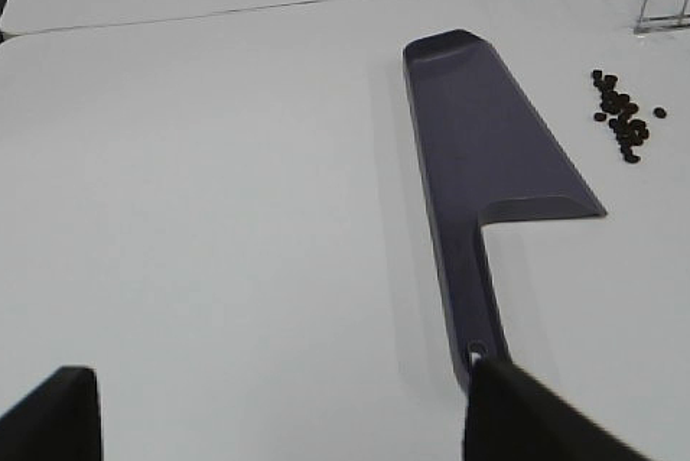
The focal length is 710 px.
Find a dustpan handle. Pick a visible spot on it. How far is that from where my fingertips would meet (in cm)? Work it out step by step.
Where the fingertips would meet: pixel (278, 413), depth ~ 12.1 cm
Dustpan handle: pixel (472, 315), depth ~ 43.4 cm
Ahead = object depth - fingertip depth = 43.4 - 12.1 = 31.3 cm
Right of the fingertips ~ 11.8 cm
Down from the fingertips ~ 2.3 cm
Straight-line distance = sqrt(ahead**2 + right**2 + down**2) = sqrt(31.3**2 + 11.8**2 + 2.3**2) = 33.5 cm
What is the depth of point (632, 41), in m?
0.61
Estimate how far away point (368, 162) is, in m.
0.53
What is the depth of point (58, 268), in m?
0.49
